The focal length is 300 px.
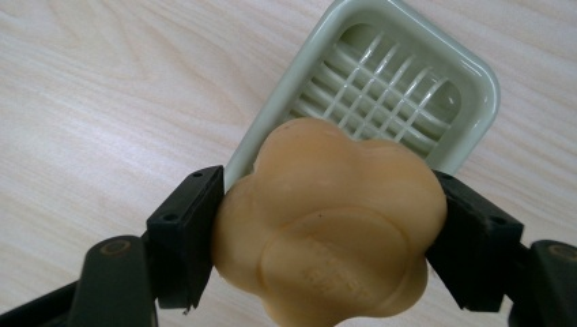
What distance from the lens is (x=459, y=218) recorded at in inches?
2.94

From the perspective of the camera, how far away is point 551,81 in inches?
5.95

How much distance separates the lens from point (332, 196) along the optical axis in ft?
0.22

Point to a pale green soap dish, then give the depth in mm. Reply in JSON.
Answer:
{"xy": [468, 75], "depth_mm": 121}

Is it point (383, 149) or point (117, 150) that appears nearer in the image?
point (383, 149)

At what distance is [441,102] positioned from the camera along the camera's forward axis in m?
0.14

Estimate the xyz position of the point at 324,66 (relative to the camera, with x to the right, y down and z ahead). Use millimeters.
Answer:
(18, -46, 139)

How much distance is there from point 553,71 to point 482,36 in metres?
0.04

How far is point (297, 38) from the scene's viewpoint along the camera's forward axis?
5.95 inches

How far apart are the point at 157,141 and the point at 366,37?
12.1cm

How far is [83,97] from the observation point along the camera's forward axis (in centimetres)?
16.0

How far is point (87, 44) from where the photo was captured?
155 mm

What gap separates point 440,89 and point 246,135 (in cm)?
9.2

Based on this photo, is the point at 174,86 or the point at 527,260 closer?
the point at 527,260

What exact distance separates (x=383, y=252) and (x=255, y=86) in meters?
0.11

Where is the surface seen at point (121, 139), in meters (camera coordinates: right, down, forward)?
(-0.092, -0.014, 0.164)

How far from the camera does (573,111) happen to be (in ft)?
0.50

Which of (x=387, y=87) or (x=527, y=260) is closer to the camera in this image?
(x=527, y=260)
